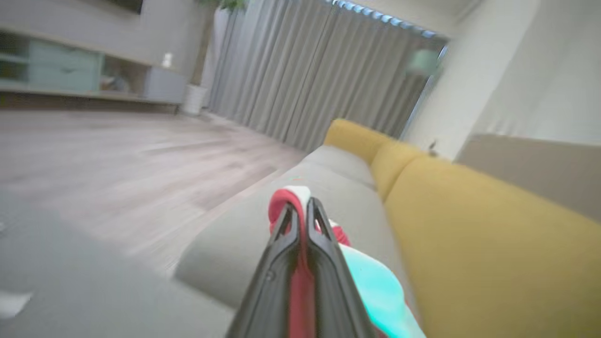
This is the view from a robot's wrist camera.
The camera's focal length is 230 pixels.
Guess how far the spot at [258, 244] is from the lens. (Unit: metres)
That's 0.522 m.
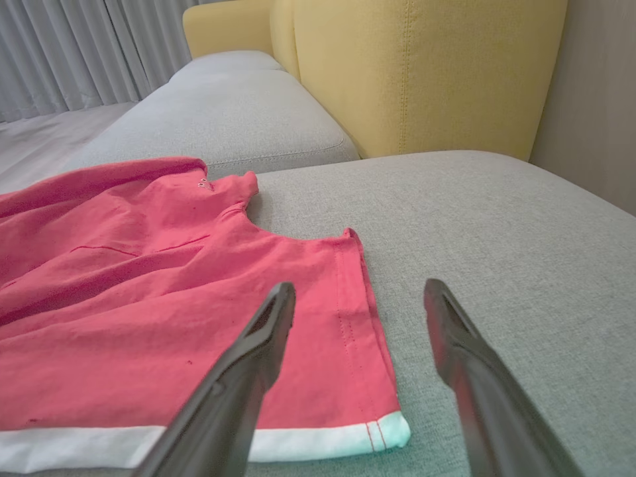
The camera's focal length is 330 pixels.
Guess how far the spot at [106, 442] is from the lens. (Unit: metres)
That's 0.143 m.
